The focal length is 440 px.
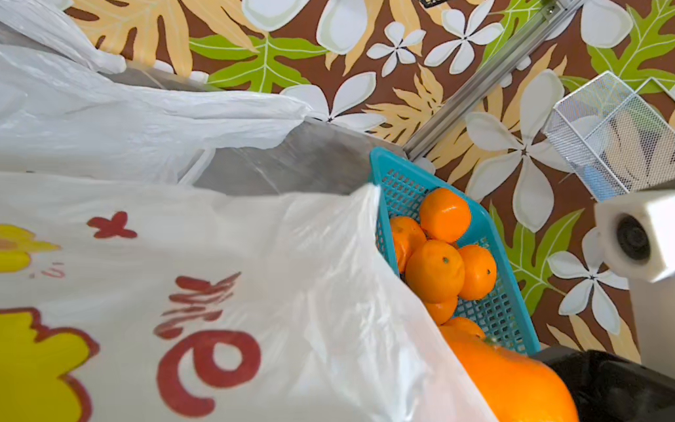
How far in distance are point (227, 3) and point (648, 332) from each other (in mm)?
541

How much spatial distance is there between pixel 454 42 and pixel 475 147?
0.652 ft

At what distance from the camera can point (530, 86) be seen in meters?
0.756

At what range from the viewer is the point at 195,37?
0.577 m

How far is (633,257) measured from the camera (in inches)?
6.65

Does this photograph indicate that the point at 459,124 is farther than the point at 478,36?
Yes

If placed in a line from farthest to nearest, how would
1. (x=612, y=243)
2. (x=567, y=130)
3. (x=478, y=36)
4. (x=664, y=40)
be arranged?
(x=478, y=36) → (x=664, y=40) → (x=567, y=130) → (x=612, y=243)

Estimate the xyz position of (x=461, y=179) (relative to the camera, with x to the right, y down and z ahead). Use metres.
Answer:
(0.250, -0.058, 0.850)

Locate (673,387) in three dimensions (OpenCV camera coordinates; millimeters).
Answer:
(128, 63, 153)

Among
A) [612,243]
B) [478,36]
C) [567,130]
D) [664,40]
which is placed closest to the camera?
[612,243]

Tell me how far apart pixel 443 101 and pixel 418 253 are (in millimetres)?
403

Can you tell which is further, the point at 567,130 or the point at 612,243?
the point at 567,130

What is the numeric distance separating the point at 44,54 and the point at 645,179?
2.318ft

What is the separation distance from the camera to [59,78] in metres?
0.318

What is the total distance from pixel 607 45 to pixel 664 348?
64.9 centimetres

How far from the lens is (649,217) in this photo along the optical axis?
154 millimetres

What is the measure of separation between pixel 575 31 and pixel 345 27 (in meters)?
0.402

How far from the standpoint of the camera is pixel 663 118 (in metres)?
0.588

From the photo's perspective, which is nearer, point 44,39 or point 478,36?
point 44,39

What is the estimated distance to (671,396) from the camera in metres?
0.151

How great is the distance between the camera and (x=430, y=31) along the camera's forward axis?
687 millimetres

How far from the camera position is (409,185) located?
0.626m

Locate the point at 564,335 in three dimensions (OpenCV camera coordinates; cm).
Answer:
(36.7, 18.7, 66.9)
